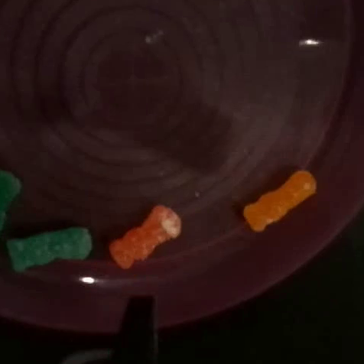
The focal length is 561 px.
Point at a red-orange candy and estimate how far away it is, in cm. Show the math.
Location: (145, 236)
Edge pixels: (115, 263), (175, 213)
Span in the image = sqrt((175 - 115)^2 + (263 - 213)^2) = 78 px
Actual span ≈ 3.0 cm
Distance = focal length * actual span / span in the image = 561 * 3.0 / 78 = 21.6 cm
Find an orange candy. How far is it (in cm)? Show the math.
Location: (279, 199)
Edge pixels: (246, 224), (314, 177)
Span in the image = sqrt((314 - 246)^2 + (224 - 177)^2) = 83 px
Actual span ≈ 3.1 cm
Distance = focal length * actual span / span in the image = 561 * 3.1 / 83 = 21.0 cm
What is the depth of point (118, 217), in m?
0.208
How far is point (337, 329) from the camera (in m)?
0.279
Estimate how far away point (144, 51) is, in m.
0.176
